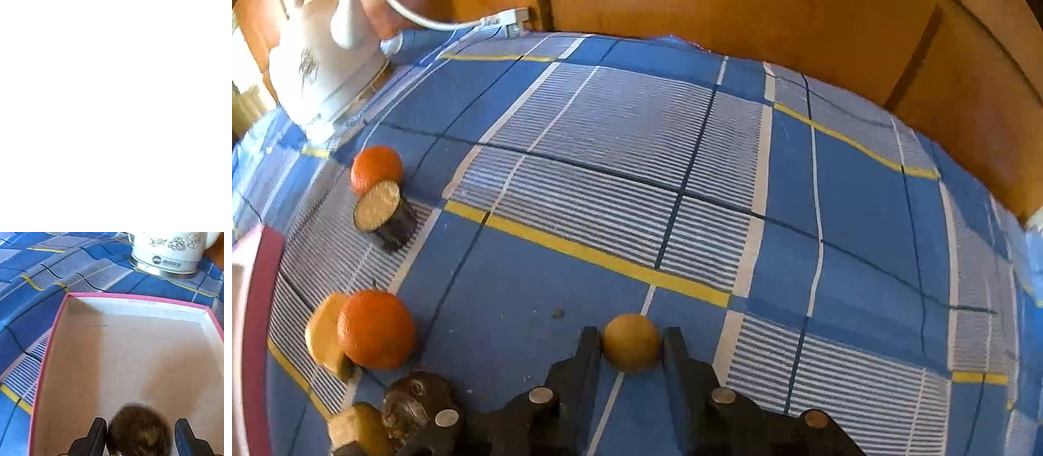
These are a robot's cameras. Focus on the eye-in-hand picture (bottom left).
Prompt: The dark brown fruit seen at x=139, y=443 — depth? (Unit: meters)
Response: 0.095 meters.

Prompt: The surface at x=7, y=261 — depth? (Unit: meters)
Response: 0.396 meters.

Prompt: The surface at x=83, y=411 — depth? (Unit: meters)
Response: 0.154 meters.

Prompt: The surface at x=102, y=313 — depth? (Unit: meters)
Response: 0.243 meters.

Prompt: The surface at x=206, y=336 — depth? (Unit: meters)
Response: 0.229 meters.

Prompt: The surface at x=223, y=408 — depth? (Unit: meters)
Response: 0.160 meters.

